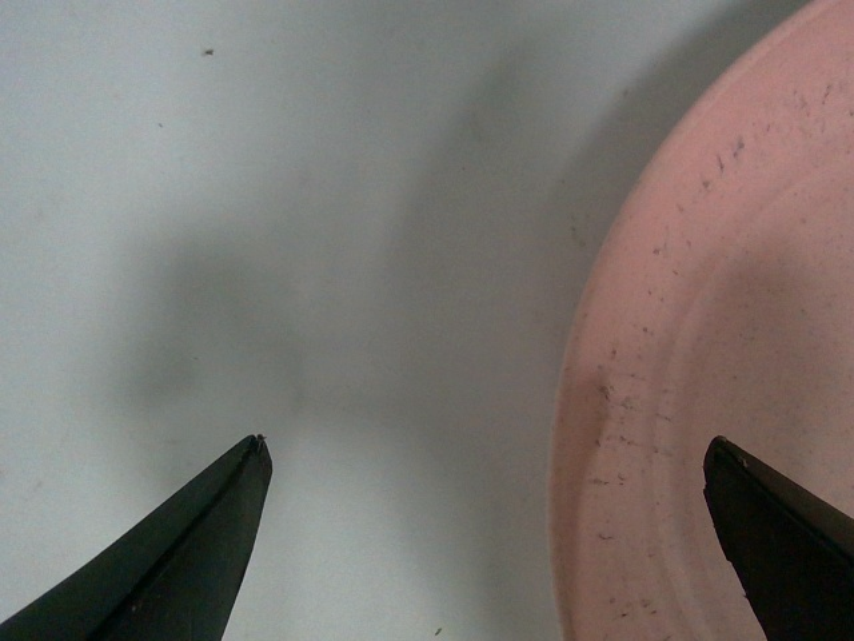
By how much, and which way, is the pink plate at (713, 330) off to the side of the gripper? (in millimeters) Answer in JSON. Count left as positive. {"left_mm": -54}
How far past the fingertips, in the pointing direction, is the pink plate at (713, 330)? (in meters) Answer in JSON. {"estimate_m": 0.024}
